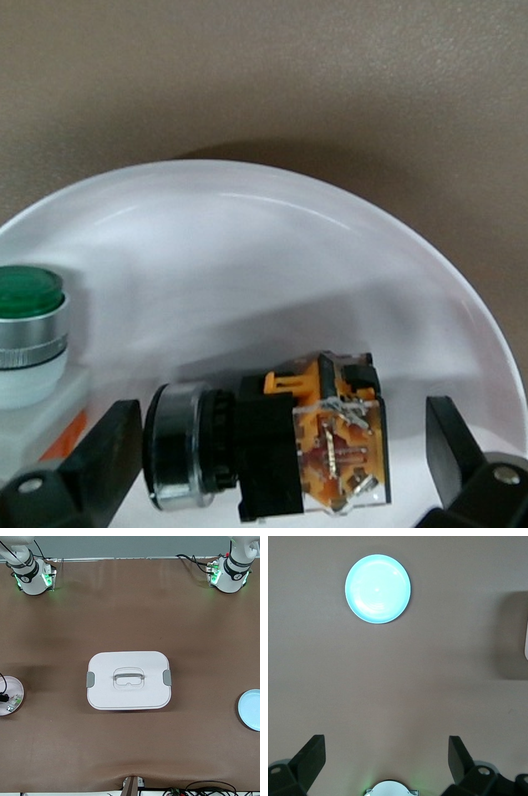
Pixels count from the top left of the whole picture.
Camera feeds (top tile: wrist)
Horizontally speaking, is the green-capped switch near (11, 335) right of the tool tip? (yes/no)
no
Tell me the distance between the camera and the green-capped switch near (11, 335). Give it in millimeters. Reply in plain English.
The distance from the camera to the green-capped switch near (11, 335) is 125 mm.
